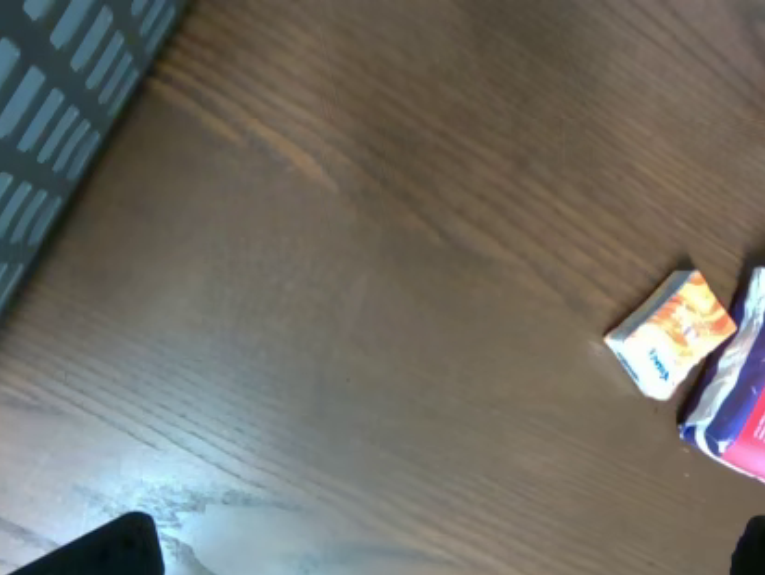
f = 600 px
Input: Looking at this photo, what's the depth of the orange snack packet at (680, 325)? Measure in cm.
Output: 38.4 cm
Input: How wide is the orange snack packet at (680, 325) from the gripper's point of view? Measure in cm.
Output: 5.1 cm
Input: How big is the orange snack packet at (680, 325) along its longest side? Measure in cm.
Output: 7.3 cm
